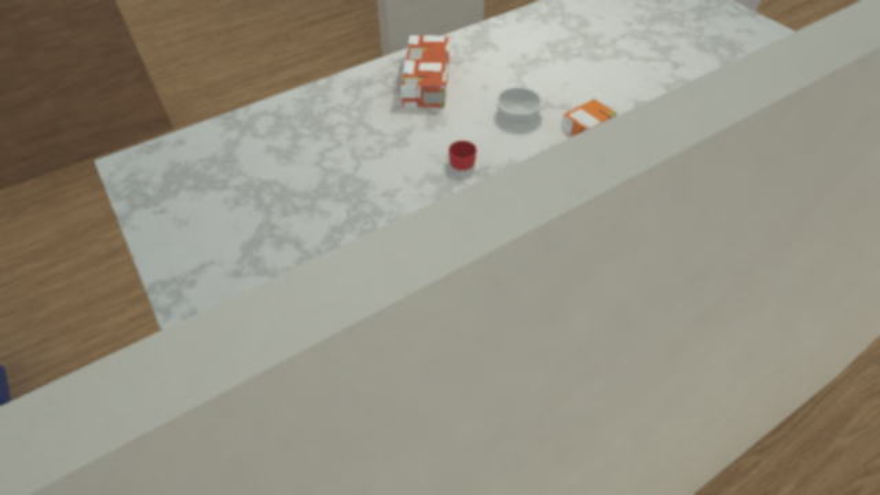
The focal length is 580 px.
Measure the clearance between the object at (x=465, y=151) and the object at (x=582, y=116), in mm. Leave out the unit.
184
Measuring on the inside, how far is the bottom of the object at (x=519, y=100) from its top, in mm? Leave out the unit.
30
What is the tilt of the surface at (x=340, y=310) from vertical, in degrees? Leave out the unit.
90
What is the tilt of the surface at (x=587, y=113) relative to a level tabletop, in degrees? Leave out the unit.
0
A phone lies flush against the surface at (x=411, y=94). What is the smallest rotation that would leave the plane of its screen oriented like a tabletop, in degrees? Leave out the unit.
90
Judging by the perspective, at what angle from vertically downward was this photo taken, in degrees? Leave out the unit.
40
